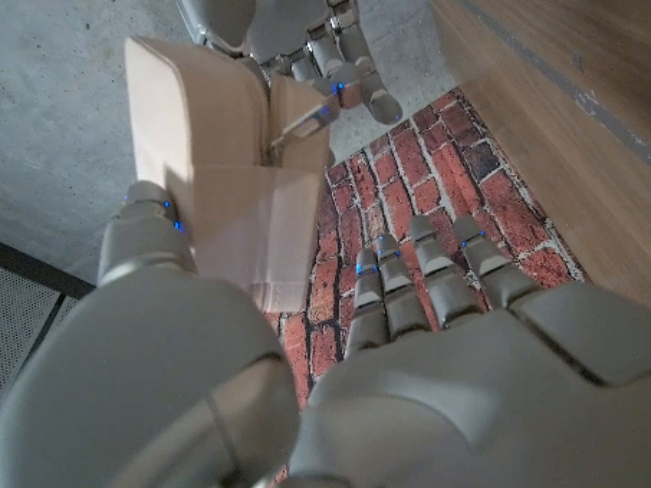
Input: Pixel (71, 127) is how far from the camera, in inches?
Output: The camera is 37.3 inches from pixel (71, 127).
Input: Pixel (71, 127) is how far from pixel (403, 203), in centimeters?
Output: 88.9 centimeters or so.
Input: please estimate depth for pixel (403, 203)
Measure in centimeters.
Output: 74.0 centimeters, roughly.
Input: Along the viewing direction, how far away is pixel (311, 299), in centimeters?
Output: 70.3 centimeters from the camera.
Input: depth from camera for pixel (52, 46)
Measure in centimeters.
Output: Pixel (52, 46) sits about 82.9 centimeters away.
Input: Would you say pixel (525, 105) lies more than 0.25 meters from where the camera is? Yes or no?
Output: Yes
